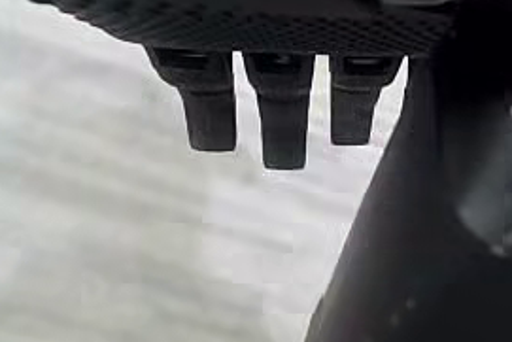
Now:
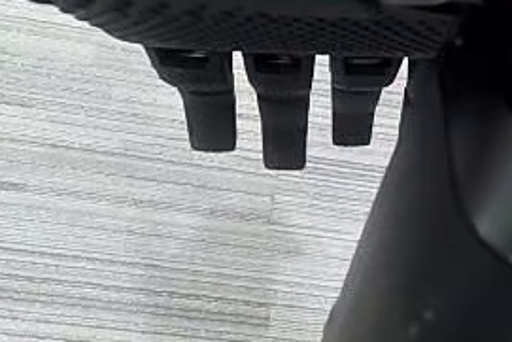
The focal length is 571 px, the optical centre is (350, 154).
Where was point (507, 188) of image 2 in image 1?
on the gripper
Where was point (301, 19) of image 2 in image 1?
on the gripper
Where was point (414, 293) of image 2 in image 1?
on the gripper
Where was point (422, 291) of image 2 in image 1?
on the gripper
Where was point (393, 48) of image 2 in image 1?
on the gripper
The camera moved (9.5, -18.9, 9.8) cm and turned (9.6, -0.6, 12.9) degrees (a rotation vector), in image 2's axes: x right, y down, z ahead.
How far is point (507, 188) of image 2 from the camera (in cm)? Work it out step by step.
In image 1: it moves with the camera, so can't triangulate
Estimated depth ~ 6.3 cm
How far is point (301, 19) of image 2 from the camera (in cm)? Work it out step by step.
In image 1: it moves with the camera, so can't triangulate
Estimated depth ~ 7.2 cm
